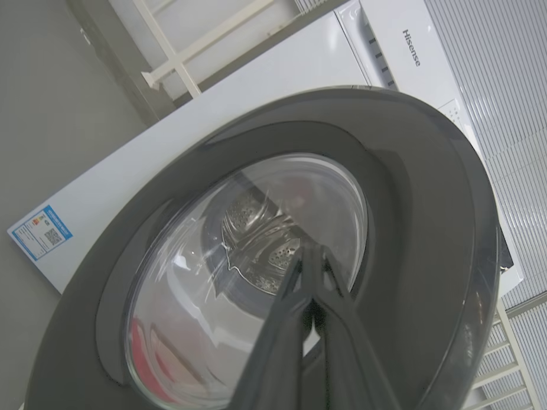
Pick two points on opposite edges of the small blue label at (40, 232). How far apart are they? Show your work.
Physical span ≈ 7.0 cm
Opposite edges: (30, 218), (53, 248)
Apparent span = √((53 − 30)² + (248 − 218)²) = 38 px
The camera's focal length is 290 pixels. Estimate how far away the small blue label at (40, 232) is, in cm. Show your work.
Depth = focal length × physical span / apparent span = 290 × 7.0 / 38 = 53.4 cm
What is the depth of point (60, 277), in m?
0.521
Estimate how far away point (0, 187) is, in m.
0.491
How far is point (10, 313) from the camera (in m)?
0.437
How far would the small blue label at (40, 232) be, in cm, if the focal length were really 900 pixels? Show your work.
Depth = focal length × physical span / apparent span = 900 × 7.0 / 38 = 165.8 cm
